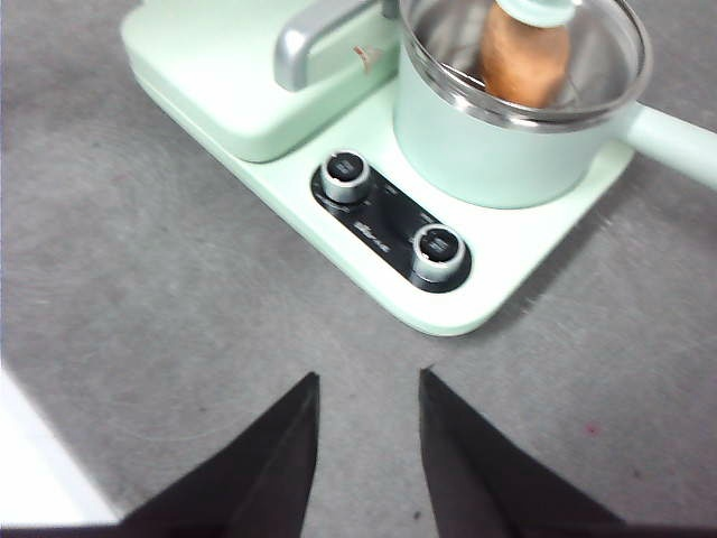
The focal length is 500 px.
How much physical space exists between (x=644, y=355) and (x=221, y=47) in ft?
1.266

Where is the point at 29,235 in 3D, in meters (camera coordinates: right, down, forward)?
(-0.264, -0.025, 0.397)

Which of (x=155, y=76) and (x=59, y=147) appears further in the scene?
(x=59, y=147)

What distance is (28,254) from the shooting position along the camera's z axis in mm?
390

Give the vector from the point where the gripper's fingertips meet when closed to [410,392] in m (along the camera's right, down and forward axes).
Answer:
(0.029, 0.059, 0.232)

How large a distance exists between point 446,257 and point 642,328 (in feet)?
0.592

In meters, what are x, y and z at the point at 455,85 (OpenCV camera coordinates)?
(0.050, -0.104, 0.291)

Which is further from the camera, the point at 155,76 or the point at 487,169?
the point at 155,76

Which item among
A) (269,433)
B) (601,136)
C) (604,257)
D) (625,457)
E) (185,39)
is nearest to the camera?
(269,433)

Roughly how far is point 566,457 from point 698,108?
0.379 m

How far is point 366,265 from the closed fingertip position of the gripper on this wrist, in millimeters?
215

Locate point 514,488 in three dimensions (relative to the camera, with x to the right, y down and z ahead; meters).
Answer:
(0.021, 0.032, 0.073)

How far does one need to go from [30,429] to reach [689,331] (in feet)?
1.554

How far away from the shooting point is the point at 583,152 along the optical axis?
32.1 cm

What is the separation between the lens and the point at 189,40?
0.373 m

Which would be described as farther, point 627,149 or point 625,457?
point 627,149

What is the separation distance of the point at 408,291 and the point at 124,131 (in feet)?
0.993

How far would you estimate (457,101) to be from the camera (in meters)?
0.295

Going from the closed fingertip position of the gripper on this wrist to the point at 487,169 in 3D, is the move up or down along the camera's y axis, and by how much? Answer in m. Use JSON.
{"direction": "up", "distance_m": 0.093}

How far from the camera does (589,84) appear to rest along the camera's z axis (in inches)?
14.24

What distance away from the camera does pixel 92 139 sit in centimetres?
44.4

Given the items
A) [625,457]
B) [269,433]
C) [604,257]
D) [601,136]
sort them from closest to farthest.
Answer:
1. [269,433]
2. [601,136]
3. [625,457]
4. [604,257]

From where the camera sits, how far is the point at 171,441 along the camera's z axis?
13.09 inches

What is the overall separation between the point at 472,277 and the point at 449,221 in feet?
0.149

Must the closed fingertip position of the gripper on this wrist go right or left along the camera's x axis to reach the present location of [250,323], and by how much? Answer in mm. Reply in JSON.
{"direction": "left", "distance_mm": 88}

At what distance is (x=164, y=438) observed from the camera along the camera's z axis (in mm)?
333

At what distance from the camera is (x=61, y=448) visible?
327 millimetres
